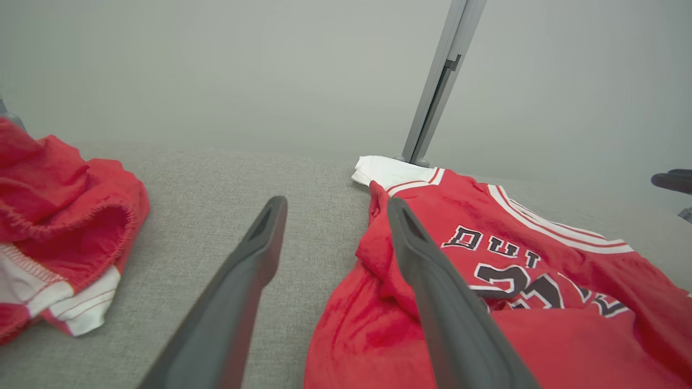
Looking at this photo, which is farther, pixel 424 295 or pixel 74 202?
pixel 74 202

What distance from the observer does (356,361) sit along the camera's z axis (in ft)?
0.469

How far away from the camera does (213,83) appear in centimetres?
57.7

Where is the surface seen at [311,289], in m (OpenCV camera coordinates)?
(-0.025, 0.076, 0.199)

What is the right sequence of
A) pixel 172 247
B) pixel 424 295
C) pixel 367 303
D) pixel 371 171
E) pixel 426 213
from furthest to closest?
1. pixel 371 171
2. pixel 426 213
3. pixel 172 247
4. pixel 367 303
5. pixel 424 295

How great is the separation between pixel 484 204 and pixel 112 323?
0.343 m

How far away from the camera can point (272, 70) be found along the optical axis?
56.8cm

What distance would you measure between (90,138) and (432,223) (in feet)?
2.700

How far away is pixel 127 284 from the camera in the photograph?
0.181 metres

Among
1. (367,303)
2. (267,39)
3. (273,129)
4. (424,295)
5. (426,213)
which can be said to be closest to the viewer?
(424,295)

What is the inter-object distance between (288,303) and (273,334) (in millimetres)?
23

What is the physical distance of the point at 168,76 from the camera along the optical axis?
56.4cm

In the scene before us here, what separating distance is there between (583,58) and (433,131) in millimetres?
363

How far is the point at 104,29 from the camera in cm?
50.6

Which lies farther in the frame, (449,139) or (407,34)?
(449,139)

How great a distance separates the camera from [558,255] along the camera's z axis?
0.246 metres

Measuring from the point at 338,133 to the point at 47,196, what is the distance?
0.538 metres

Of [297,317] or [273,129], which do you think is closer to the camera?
[297,317]

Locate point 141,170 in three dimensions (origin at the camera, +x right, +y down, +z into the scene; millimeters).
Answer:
(-225, -19, 291)

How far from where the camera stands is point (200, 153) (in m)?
0.342

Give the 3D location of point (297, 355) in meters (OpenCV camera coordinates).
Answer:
(-0.029, 0.103, 0.162)

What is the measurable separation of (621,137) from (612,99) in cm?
13.3

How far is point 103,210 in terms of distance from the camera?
0.558 feet
